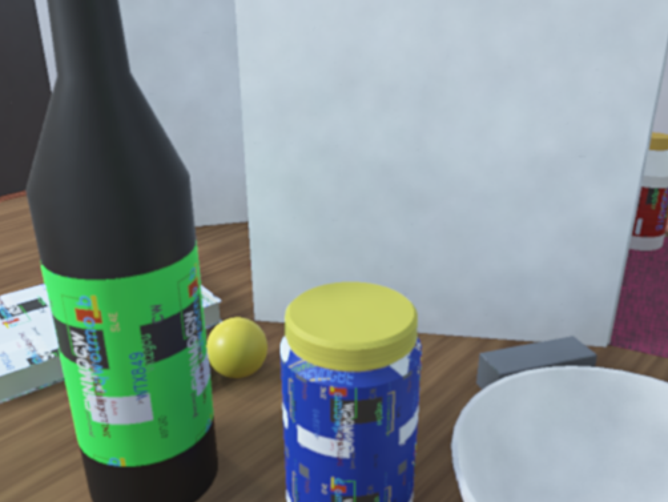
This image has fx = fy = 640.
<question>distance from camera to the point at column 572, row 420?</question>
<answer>About 392 mm.</answer>
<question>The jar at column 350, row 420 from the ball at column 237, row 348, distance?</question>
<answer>My estimate is 188 mm.</answer>
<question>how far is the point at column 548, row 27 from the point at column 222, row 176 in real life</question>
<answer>About 419 mm.</answer>
